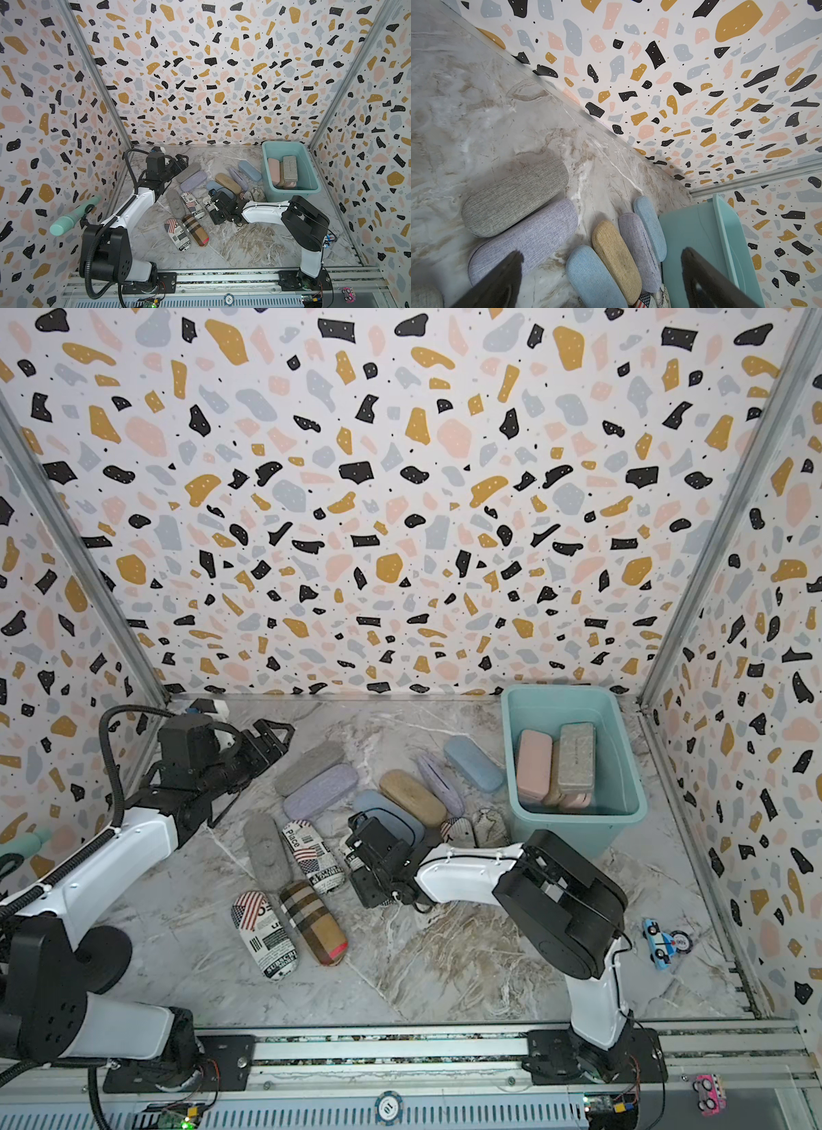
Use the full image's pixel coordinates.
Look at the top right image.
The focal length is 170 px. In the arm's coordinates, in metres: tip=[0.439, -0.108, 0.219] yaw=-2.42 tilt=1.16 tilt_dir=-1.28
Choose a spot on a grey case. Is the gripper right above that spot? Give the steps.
Grey case: at (517, 197)
Going straight down, the gripper lands at: (491, 261)
Error right in the picture ≈ 0.001 m
Error up in the picture ≈ 0.072 m
Picture right, in the arm's axes = (cos(yaw), sin(yaw)) = (cos(-2.42), sin(-2.42)) = (-0.751, -0.661)
Picture up, in the arm's axes = (-sin(yaw), cos(yaw)) = (0.661, -0.751)
Move = error right · picture right + error up · picture up = 0.001 · (-0.751, -0.661) + 0.072 · (0.661, -0.751) = (0.047, -0.055) m
New position = tip + move = (0.439, -0.108) + (0.047, -0.055) = (0.486, -0.163) m
Length of the move = √(0.047² + (-0.055)²) = 0.072 m
Lined up (within 0.02 m)? 0.072 ≥ 0.02, so no
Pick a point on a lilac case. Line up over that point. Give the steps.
Lilac case: at (528, 234)
Going straight down, the gripper lands at: (491, 261)
Error right in the picture ≈ 0.026 m
Error up in the picture ≈ 0.030 m
Picture right, in the arm's axes = (cos(yaw), sin(yaw)) = (cos(-2.42), sin(-2.42)) = (-0.751, -0.661)
Picture up, in the arm's axes = (-sin(yaw), cos(yaw)) = (0.661, -0.751)
Move = error right · picture right + error up · picture up = 0.026 · (-0.751, -0.661) + 0.030 · (0.661, -0.751) = (0.000, -0.040) m
New position = tip + move = (0.439, -0.108) + (0.000, -0.040) = (0.439, -0.148) m
Length of the move = √(0.000² + (-0.040)²) = 0.040 m
Lined up to begin with (within 0.02 m)? 0.040 ≥ 0.02, so no
